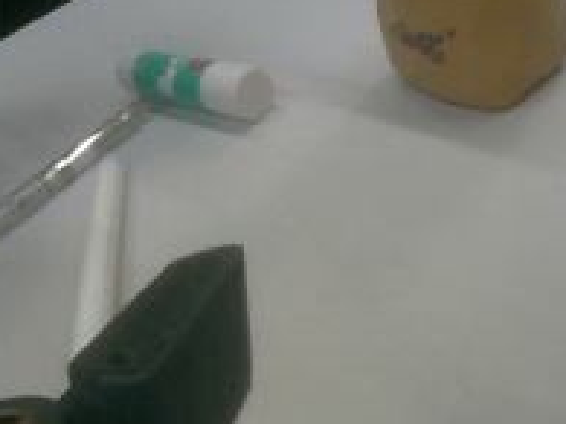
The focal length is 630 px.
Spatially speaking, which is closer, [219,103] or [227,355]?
[227,355]

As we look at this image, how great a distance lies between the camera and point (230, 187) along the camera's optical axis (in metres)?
0.288

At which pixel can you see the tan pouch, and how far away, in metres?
(480, 4), 0.232 metres

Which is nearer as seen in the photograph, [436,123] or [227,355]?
[227,355]

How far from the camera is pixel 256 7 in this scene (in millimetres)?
428

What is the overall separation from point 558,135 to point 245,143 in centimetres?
14.5

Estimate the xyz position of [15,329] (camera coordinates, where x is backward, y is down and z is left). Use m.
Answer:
(-0.265, 0.046, 0.102)

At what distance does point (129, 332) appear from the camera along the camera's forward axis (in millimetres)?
77

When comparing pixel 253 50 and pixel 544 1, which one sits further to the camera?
pixel 253 50

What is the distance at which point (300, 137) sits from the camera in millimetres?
298

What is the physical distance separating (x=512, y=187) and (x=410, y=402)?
95 millimetres

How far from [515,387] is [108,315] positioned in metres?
0.152

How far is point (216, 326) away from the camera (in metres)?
0.087

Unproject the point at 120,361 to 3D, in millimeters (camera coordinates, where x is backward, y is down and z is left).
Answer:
(-71, 16, 17)

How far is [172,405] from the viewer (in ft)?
0.239

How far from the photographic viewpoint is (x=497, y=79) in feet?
0.821

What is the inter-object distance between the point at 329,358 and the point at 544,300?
0.071 metres

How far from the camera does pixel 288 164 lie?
0.286 metres
